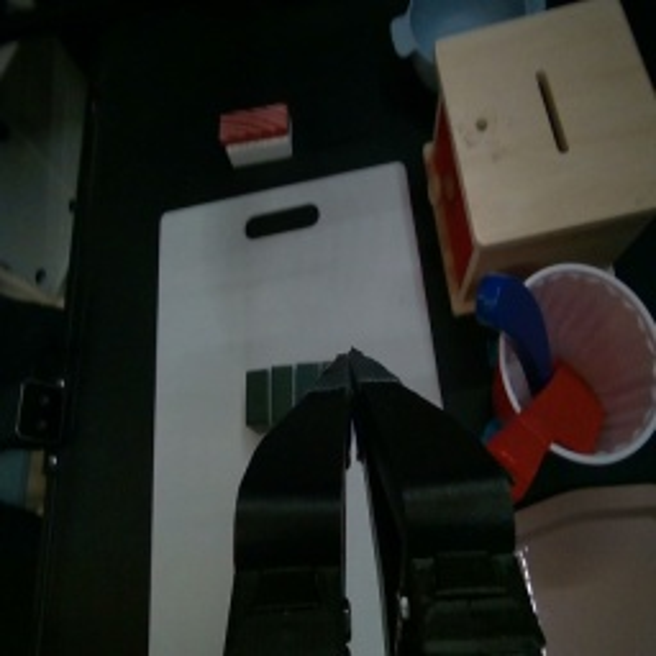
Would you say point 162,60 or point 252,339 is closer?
point 252,339

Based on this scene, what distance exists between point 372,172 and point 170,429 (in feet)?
0.93

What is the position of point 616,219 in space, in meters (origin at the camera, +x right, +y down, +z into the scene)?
(0.198, -0.057, 0.274)

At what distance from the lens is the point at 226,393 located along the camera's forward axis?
0.39 metres

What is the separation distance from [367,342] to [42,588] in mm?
343

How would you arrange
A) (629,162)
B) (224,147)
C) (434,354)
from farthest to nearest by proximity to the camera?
1. (224,147)
2. (434,354)
3. (629,162)

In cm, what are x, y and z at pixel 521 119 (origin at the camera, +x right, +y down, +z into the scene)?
(14.3, -11.7, 29.7)

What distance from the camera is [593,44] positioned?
30.5cm

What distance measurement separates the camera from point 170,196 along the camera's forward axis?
17.77 inches

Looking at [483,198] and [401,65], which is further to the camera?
[401,65]

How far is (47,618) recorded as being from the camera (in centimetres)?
35.5

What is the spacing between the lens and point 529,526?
330 millimetres

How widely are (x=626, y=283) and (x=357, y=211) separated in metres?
0.26

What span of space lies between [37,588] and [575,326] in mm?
489

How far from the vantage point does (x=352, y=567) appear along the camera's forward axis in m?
0.34

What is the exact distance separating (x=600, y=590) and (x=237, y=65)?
21.39 inches

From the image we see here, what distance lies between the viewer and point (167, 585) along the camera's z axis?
1.148 ft

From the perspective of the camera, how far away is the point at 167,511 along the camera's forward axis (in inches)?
14.37

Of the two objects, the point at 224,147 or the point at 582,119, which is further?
the point at 224,147

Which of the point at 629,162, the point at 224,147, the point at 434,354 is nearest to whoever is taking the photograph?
the point at 629,162

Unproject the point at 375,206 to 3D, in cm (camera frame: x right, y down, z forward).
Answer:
(4.7, -9.6, 41.9)

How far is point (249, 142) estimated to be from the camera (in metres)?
0.43

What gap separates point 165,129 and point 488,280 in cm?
40.7
